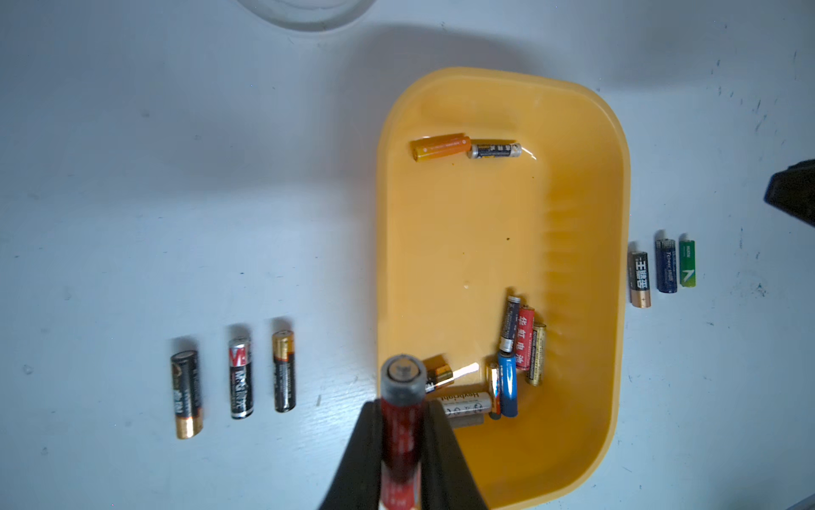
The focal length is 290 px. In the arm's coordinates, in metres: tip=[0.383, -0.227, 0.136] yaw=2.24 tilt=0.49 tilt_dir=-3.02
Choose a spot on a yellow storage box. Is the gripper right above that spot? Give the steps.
Yellow storage box: pixel (463, 229)
Going straight down, the gripper lands at: (404, 412)
Gap right in the picture: about 0.081 m
Gap up in the picture: about 0.059 m
Picture right, in the arm's axes = (cos(yaw), sin(yaw)) = (cos(2.24), sin(2.24)) = (-0.620, 0.784)
Picture up, in the arm's axes = (-sin(yaw), cos(yaw)) = (-0.784, -0.620)
Move = gap right * picture right + gap up * picture up = 0.081 * (-0.620, 0.784) + 0.059 * (-0.784, -0.620) = (-0.096, 0.027) m
Target = tip + move = (0.383, -0.227) + (-0.096, 0.027) = (0.287, -0.200) m
Distance to move = sqrt((-0.096)^2 + 0.027^2) = 0.100 m
Lined up (within 0.02 m)? 0.100 >= 0.02, so no
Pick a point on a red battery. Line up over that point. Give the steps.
Red battery: pixel (401, 435)
Going straight down, the gripper lands at: (404, 412)
Gap right in the picture: about -0.005 m
Gap up in the picture: about 0.002 m
Picture right, in the arm's axes = (cos(yaw), sin(yaw)) = (cos(2.24), sin(2.24)) = (-0.620, 0.784)
Picture up, in the arm's axes = (-sin(yaw), cos(yaw)) = (-0.784, -0.620)
Move = gap right * picture right + gap up * picture up = -0.005 * (-0.620, 0.784) + 0.002 * (-0.784, -0.620) = (0.002, -0.005) m
Target = tip + move = (0.383, -0.227) + (0.002, -0.005) = (0.385, -0.232) m
Distance to move = sqrt(0.002^2 + (-0.005)^2) = 0.005 m
Already lined up (within 0.02 m)? 0.005 < 0.02, so yes
